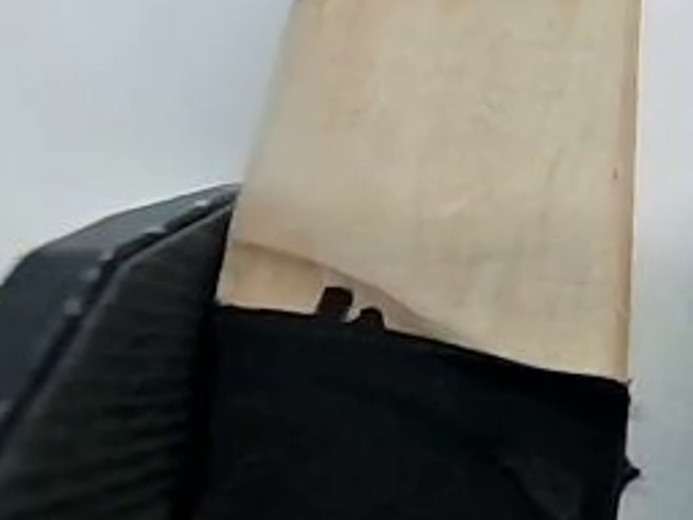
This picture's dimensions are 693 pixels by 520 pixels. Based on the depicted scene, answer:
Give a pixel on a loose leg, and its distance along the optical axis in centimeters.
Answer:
(477, 17), 8.8 centimeters

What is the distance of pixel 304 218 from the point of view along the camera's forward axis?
0.085 meters

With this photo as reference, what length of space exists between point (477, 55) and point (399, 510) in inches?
1.83

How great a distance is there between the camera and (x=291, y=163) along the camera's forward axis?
0.287 ft

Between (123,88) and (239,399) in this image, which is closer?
(239,399)

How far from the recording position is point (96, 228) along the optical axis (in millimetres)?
84

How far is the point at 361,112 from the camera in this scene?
0.087 metres

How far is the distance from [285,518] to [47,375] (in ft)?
0.083

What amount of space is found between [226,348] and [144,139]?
1.79 inches

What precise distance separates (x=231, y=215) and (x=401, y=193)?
0.019m

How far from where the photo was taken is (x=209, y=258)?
0.288 feet

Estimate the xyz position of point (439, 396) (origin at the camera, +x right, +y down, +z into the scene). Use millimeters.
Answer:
(9, 12, 75)

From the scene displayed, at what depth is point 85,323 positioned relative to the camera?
7.0 cm

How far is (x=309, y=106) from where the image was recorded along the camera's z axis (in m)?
0.089

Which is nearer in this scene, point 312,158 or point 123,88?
point 312,158

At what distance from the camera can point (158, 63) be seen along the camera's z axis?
0.122 metres

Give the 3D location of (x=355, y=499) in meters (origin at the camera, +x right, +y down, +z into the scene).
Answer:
(0.001, 0.021, 0.077)
